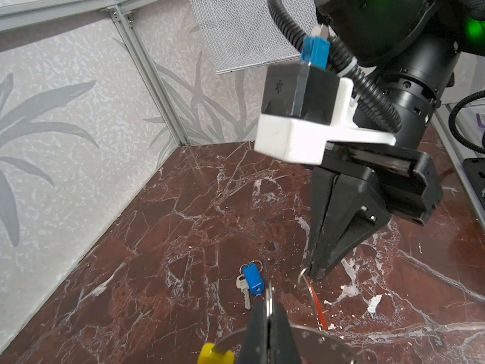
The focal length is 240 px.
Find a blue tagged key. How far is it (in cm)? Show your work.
Location: (255, 283)
Edge pixels: (250, 263), (261, 292)
Apparent size = √((261 − 250)² + (292 − 263)²) = 31 px
Actual size ≈ 4.5 cm
Distance from the camera = focal length × actual size / apparent size = 240 × 4.5 / 31 = 34.8 cm
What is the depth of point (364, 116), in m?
0.17
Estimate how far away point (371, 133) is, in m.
0.15
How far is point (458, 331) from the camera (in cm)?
26.7
